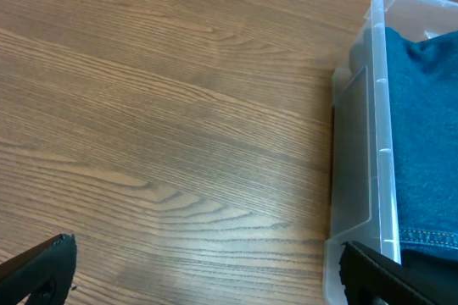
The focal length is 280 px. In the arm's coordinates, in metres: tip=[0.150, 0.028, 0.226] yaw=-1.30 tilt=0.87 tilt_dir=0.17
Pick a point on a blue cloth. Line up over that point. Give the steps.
Blue cloth: pixel (432, 63)
Where the gripper would land: (179, 265)
Gap right in the image ≈ 0.296 m
Gap up in the image ≈ 0.231 m
Image right, in the arm's axes = (cos(yaw), sin(yaw)) = (cos(-1.30), sin(-1.30)) = (0.267, -0.964)
Image up, in the arm's axes = (-sin(yaw), cos(yaw)) = (0.964, 0.267)
Move = gap right · image right + gap up · image up = 0.296 · (0.267, -0.964) + 0.231 · (0.964, 0.267) = (0.302, -0.224) m
Goal = tip + move = (0.150, 0.028) + (0.302, -0.224) = (0.452, -0.196) m
Distance to move = √(0.302² + (-0.224)²) = 0.376 m
Lined up before the move (within 0.02 m)? 0.376 ≥ 0.02, so no
